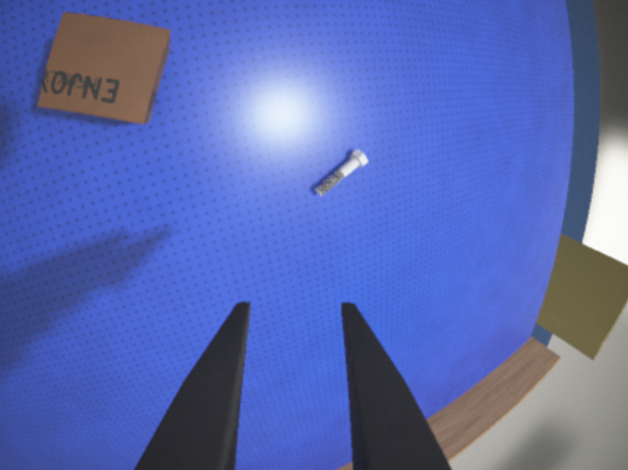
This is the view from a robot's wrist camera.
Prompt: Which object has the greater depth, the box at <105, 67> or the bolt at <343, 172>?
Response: the bolt

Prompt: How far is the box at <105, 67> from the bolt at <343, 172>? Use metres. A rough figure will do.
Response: around 0.21 metres

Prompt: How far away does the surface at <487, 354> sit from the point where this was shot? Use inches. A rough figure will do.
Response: around 25 inches

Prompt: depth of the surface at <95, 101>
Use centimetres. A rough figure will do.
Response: around 14 centimetres

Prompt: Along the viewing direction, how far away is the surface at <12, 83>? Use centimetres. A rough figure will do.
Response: around 15 centimetres

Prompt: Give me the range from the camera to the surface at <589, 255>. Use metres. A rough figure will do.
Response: around 1.62 metres

